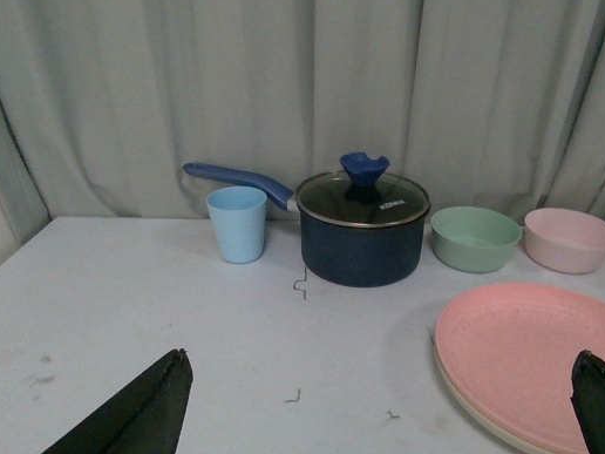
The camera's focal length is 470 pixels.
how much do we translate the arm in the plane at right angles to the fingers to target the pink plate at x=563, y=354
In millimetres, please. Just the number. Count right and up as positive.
[227, -251]
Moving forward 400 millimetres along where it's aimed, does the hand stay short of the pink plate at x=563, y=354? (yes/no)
no
